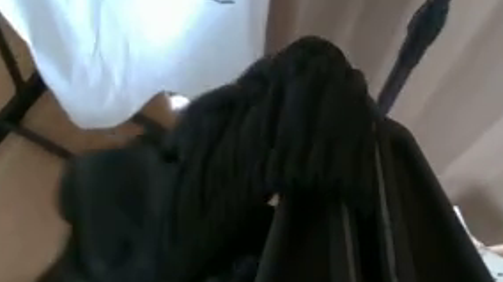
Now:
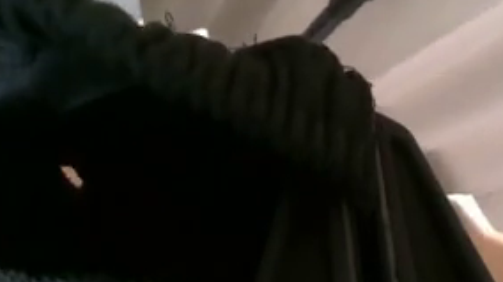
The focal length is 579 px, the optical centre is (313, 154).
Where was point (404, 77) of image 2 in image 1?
[498, 143]
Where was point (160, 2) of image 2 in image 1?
hidden
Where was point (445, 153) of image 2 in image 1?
out of view
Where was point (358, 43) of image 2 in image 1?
[452, 116]
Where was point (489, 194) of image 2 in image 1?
out of view
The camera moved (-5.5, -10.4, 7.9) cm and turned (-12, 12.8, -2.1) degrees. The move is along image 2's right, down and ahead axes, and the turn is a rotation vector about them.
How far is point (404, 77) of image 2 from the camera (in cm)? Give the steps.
Match in image 1: (498, 143)
Lens distortion: small
With the camera's turn undone = (498, 143) rotated by (12, -12.8, 2.1) degrees = (368, 27)
Disparity in y = 27 - 77 = -50 px
Pixels from centre = 27 - 154 = -127 px
Depth = (focal length * move down - pixels from centre * move ahead) / disparity = (579 * (-10.4) - (-127) * 7.9) / (-50) = (-6021.6 - (-1003.3)) / (-50) = -5018.3 / (-50) = 100.4 cm
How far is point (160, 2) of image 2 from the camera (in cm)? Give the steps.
Match in image 1: hidden, so can't triangulate
Depth by eye ≈ 107.5 cm
